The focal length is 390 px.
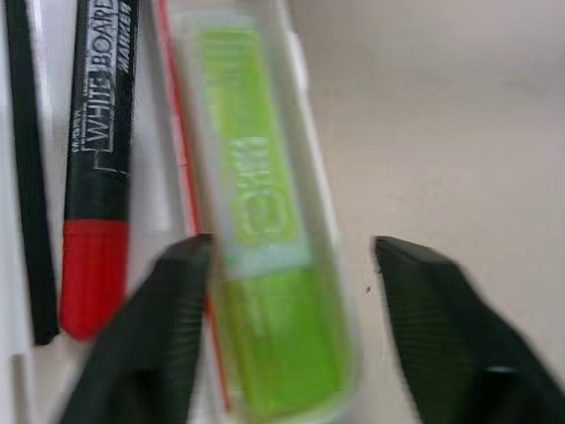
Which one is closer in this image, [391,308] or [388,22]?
[391,308]

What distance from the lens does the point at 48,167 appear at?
0.399 ft

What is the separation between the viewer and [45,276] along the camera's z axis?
0.377 ft

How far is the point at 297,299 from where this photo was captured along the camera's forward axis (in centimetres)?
11.0

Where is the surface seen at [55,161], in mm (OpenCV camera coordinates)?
(-73, -16, 122)

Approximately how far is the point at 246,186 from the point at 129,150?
39 mm

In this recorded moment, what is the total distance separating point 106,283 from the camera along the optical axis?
10.9 cm

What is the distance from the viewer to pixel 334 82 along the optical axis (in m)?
0.14

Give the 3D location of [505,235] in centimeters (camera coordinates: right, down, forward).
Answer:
(7.1, 0.8, 12.6)

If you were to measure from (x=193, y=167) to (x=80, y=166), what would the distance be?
1.29 inches

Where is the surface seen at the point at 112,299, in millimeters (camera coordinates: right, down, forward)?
(-49, 25, 109)

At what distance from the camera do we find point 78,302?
10.5 centimetres

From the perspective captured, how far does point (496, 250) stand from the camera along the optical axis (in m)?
0.13

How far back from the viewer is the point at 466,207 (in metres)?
0.13

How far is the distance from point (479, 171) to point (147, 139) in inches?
4.34

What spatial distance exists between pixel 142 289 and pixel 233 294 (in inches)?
1.61

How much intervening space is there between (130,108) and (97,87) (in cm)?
1.1

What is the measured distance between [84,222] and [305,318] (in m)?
0.07

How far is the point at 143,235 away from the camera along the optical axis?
0.12 m
